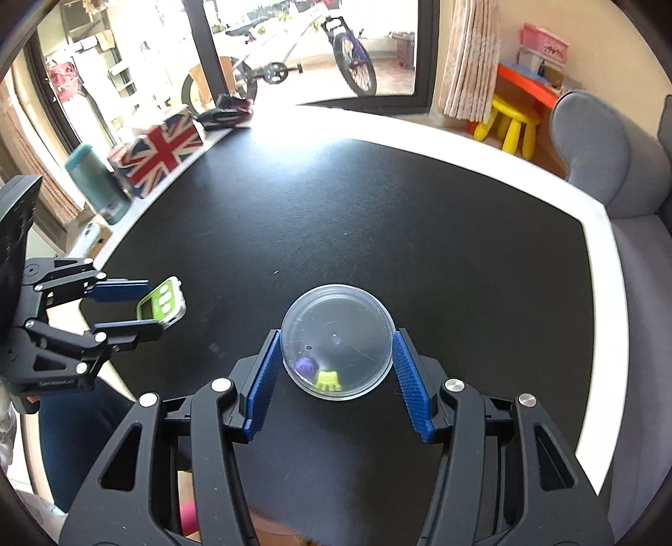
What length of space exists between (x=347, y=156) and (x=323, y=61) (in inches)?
101.17

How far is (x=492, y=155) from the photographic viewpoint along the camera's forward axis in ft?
1.059

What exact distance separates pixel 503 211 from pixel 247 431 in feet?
1.075

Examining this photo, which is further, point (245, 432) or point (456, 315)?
point (456, 315)

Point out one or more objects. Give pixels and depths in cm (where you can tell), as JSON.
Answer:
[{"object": "clear round tub", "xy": [337, 340]}, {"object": "Union Jack box", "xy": [158, 153], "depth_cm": 33.4}]

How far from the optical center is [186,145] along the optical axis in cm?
37.9

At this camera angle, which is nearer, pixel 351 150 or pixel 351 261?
pixel 351 261

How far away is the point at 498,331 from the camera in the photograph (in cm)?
19.2

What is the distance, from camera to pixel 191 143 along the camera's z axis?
386 mm

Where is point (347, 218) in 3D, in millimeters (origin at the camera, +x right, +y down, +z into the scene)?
(13, -58, 271)

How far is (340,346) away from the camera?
0.352ft

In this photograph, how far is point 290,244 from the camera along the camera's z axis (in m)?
0.260

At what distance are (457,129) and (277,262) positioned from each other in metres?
1.375

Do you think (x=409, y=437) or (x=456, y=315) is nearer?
(x=409, y=437)

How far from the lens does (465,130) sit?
1.128 metres

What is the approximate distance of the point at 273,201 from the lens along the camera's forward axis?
0.297 m

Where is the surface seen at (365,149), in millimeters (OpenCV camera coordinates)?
(42, -176, 339)

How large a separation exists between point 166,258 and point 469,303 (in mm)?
336
